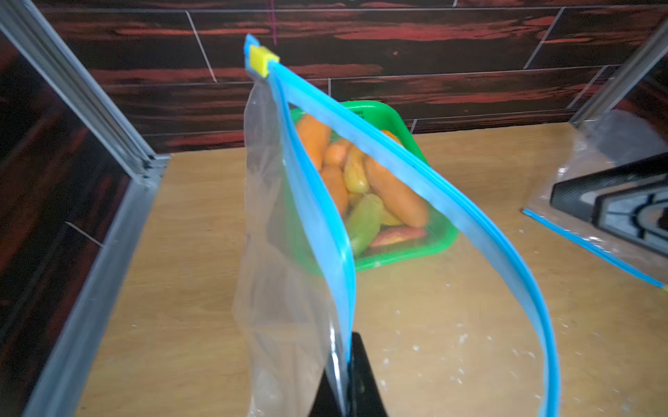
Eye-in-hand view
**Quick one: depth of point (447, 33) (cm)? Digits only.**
44.6

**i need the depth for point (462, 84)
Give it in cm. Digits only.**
53.8

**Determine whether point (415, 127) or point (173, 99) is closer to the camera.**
point (173, 99)

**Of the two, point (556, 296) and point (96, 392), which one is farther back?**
point (556, 296)

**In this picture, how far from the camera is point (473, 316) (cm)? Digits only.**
37.8

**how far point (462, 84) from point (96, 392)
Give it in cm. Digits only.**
81.5

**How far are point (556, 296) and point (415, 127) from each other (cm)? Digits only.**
44.2

